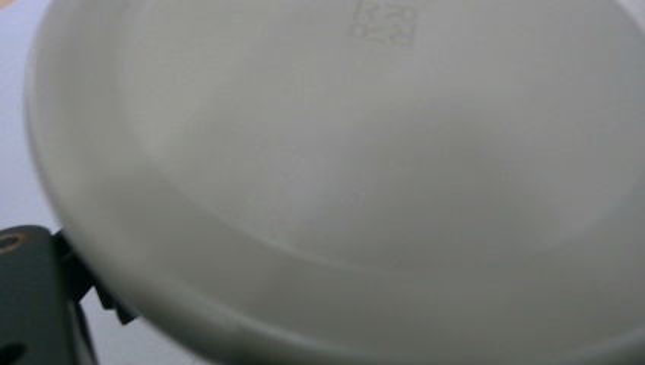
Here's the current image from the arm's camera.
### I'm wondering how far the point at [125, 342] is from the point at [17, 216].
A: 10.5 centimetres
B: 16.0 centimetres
A: 10.5 centimetres

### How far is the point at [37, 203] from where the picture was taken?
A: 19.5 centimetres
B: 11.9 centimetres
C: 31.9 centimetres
A: 19.5 centimetres

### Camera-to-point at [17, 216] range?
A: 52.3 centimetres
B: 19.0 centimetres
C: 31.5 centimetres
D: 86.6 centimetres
B: 19.0 centimetres

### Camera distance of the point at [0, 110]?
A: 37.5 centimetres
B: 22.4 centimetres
B: 22.4 centimetres

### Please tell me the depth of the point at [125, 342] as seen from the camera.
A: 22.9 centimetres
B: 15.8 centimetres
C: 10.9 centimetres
B: 15.8 centimetres

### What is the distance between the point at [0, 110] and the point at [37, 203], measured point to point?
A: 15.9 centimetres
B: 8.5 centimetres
B: 8.5 centimetres

